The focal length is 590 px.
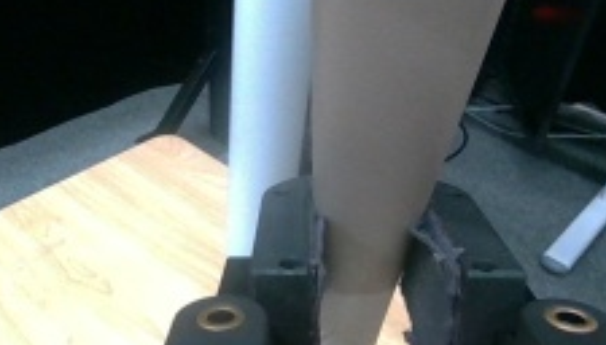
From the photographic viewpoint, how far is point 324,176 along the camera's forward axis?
86 millimetres

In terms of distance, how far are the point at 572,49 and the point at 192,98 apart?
1068 millimetres

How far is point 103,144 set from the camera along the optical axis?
1.679m

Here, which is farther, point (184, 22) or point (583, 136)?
point (583, 136)

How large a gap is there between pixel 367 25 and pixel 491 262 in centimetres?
3.5

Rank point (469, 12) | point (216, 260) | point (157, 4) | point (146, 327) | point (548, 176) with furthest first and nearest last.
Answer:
point (548, 176) → point (157, 4) → point (216, 260) → point (146, 327) → point (469, 12)

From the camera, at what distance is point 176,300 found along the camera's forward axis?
48.6 centimetres

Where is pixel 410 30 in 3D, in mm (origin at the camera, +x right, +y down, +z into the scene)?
(13, -16, 69)

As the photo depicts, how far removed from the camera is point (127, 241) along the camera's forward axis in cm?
54.0

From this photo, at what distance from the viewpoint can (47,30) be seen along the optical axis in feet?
4.630

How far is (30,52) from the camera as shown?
140.8 cm

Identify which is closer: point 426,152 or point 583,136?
point 426,152

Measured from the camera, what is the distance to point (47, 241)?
1.743 ft

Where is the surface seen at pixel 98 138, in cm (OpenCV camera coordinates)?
(-59.3, -9.6, 169.9)

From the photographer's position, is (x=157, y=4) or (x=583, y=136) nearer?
(x=157, y=4)

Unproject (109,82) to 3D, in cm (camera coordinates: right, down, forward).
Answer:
(-52.8, -24.5, 160.7)

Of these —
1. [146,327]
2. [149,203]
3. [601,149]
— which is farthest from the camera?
[601,149]

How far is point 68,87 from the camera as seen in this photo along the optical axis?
5.011 ft

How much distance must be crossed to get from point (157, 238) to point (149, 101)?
4.603 feet

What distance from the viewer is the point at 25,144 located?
1.652m

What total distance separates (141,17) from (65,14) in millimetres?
212

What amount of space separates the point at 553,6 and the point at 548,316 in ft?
6.113
